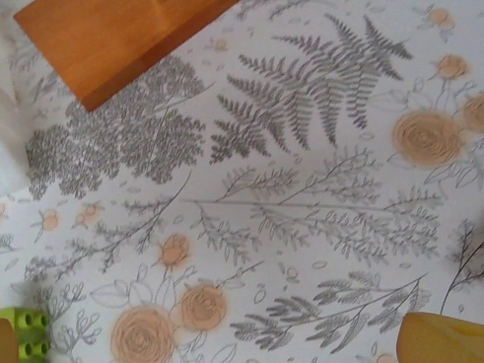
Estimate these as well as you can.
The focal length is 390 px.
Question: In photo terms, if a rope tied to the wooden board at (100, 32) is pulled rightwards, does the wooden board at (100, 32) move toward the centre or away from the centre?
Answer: Toward the centre.

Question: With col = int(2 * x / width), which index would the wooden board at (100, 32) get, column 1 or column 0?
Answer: Column 0.

